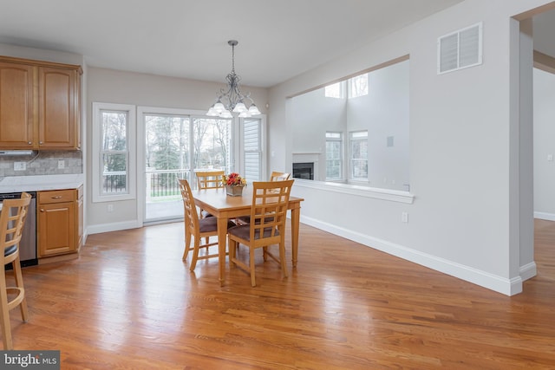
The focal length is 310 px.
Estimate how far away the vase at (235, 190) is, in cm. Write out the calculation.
Edges: (224, 187), (244, 187)
Physical span ~ 23.5 cm
Span in the image = 244 - 224 = 20 px
Distance = focal length * physical span / span in the image = 310 * 23.5 / 20 = 364.2 cm
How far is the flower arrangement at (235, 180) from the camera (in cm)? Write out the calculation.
Edges: (222, 180), (246, 180)
Physical span ~ 29.1 cm
Span in the image = 246 - 222 = 24 px
Distance = focal length * physical span / span in the image = 310 * 29.1 / 24 = 375.9 cm
